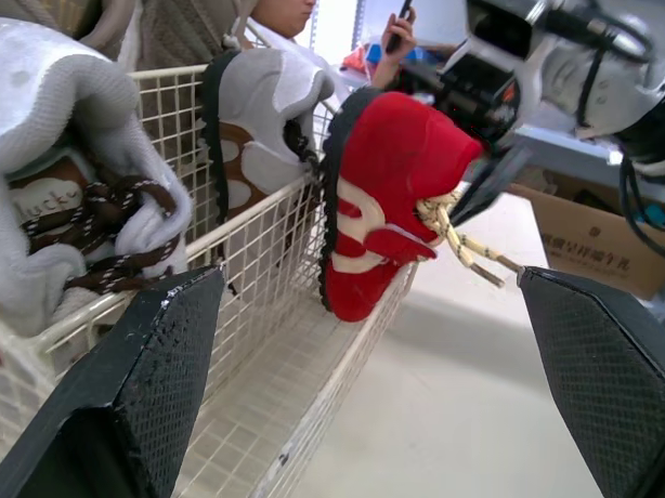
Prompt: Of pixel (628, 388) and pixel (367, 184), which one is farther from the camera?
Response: Pixel (367, 184)

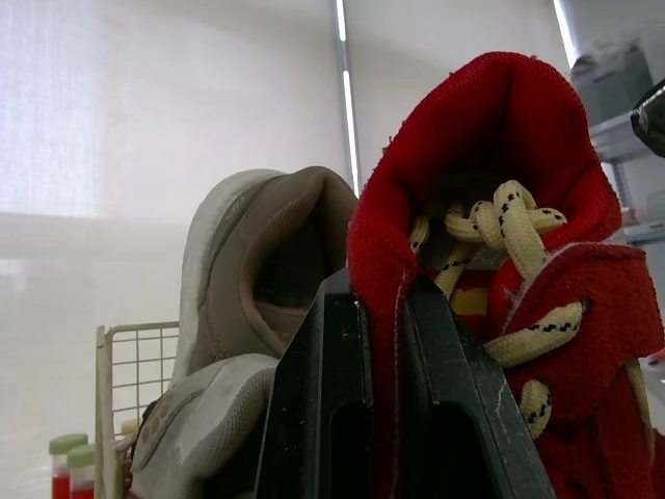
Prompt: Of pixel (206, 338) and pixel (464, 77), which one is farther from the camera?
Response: Pixel (206, 338)

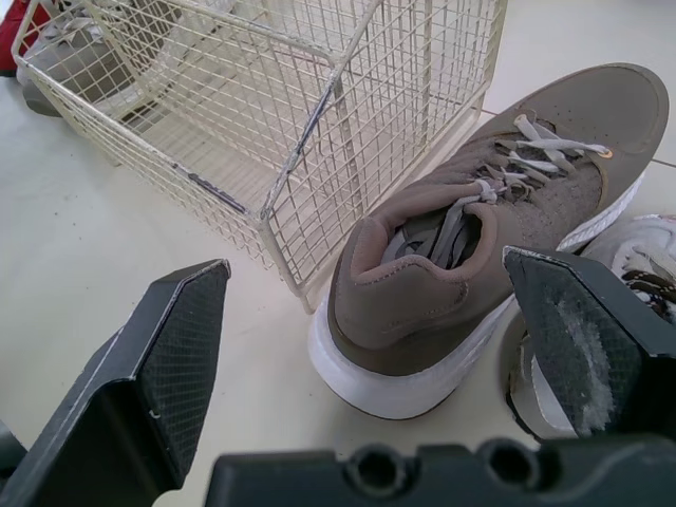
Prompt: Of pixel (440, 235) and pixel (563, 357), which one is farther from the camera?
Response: Pixel (440, 235)

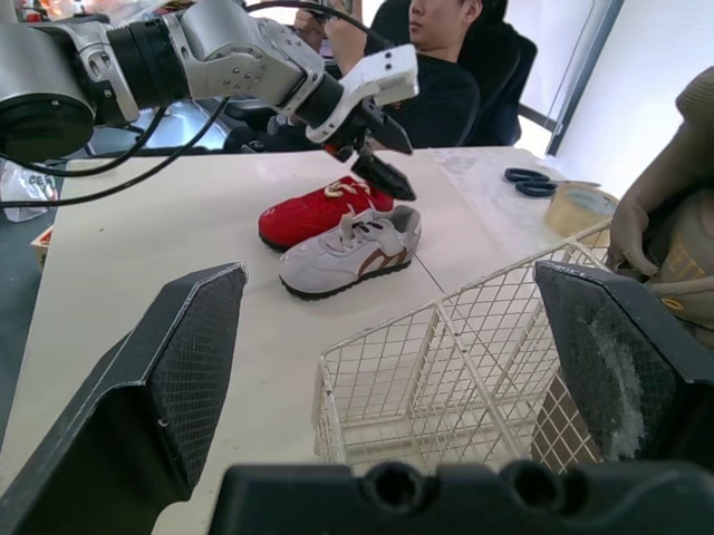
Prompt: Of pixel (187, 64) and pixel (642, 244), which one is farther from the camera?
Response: Pixel (187, 64)

